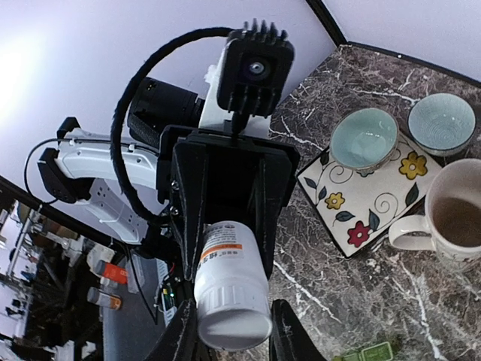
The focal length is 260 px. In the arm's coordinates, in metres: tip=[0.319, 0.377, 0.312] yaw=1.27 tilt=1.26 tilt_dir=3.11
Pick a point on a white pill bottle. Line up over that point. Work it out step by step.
White pill bottle: pixel (231, 287)
Spot straight below the gripper: (234, 312)
Gap right in the picture ~ 0.006 m
Gap up in the picture ~ 0.007 m
Picture right, in the arm's axes = (cos(yaw), sin(yaw)) = (cos(1.27), sin(1.27)) = (0.296, 0.955)
Picture up, in the arm's axes = (-sin(yaw), cos(yaw)) = (-0.955, 0.296)
Move = gap right * picture right + gap up * picture up = 0.006 * (0.296, 0.955) + 0.007 * (-0.955, 0.296) = (-0.005, 0.008) m
Goal = tip + move = (0.319, 0.377) + (-0.005, 0.008) = (0.314, 0.385) m
Length of the move = sqrt((-0.005)**2 + 0.008**2) = 0.009 m
Lined up before moving (within 0.02 m)? 0.009 < 0.02, so yes
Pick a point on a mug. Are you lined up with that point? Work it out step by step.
Mug: pixel (449, 227)
Spot straight below the gripper: (234, 312)
Gap right in the picture ~ 0.136 m
Gap up in the picture ~ 0.094 m
Picture right, in the arm's axes = (cos(yaw), sin(yaw)) = (cos(1.27), sin(1.27)) = (0.296, 0.955)
Picture up, in the arm's axes = (-sin(yaw), cos(yaw)) = (-0.955, 0.296)
Move = gap right * picture right + gap up * picture up = 0.136 * (0.296, 0.955) + 0.094 * (-0.955, 0.296) = (-0.050, 0.158) m
Goal = tip + move = (0.319, 0.377) + (-0.050, 0.158) = (0.269, 0.535) m
Length of the move = sqrt((-0.050)**2 + 0.158**2) = 0.166 m
Lined up (within 0.02 m)? 0.166 >= 0.02, so no
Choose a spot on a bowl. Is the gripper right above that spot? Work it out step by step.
Bowl: pixel (441, 122)
Spot straight below the gripper: (234, 312)
Gap right in the picture ~ 0.211 m
Gap up in the picture ~ 0.250 m
Picture right, in the arm's axes = (cos(yaw), sin(yaw)) = (cos(1.27), sin(1.27)) = (0.296, 0.955)
Picture up, in the arm's axes = (-sin(yaw), cos(yaw)) = (-0.955, 0.296)
Move = gap right * picture right + gap up * picture up = 0.211 * (0.296, 0.955) + 0.250 * (-0.955, 0.296) = (-0.176, 0.276) m
Goal = tip + move = (0.319, 0.377) + (-0.176, 0.276) = (0.143, 0.653) m
Length of the move = sqrt((-0.176)**2 + 0.276**2) = 0.327 m
Lined up (within 0.02 m)? 0.327 >= 0.02, so no
